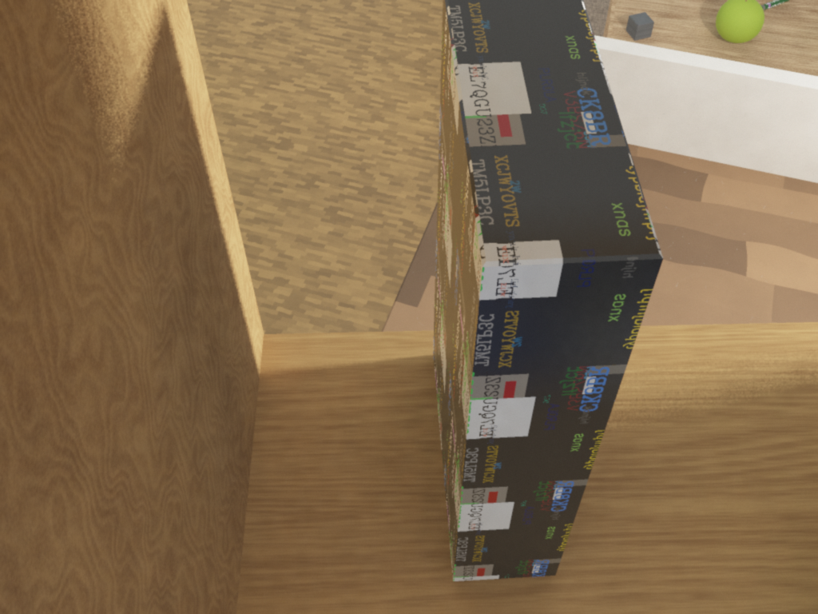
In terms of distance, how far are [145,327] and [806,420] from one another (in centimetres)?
28.0

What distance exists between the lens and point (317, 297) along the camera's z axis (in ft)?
6.609

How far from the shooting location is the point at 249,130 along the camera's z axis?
2.371m

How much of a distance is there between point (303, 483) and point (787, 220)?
0.709m

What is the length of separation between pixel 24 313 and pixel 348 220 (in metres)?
2.034

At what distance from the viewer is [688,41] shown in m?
1.496

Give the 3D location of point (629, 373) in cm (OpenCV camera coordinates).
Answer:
(9.6, 2.9, 38.0)

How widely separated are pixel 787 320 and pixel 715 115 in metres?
0.230

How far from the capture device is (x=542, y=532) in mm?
293

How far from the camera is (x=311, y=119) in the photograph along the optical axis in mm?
2398

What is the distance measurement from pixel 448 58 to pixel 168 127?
0.079 m

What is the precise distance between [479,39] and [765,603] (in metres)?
0.228

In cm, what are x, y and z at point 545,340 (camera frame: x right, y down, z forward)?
(3.2, 0.8, 20.5)

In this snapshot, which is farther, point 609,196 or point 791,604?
point 791,604

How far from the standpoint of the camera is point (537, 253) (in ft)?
0.602

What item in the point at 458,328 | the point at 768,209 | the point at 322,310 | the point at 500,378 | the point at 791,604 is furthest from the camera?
the point at 322,310

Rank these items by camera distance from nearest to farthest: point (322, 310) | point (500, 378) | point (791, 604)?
point (500, 378) → point (791, 604) → point (322, 310)

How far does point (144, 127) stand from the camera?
0.216 m

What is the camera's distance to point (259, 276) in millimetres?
2055

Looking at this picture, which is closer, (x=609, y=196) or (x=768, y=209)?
(x=609, y=196)

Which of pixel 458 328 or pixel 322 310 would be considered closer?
pixel 458 328

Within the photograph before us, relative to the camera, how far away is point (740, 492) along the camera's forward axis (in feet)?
1.134

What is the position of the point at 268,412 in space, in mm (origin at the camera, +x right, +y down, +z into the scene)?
(-59, 44, 370)
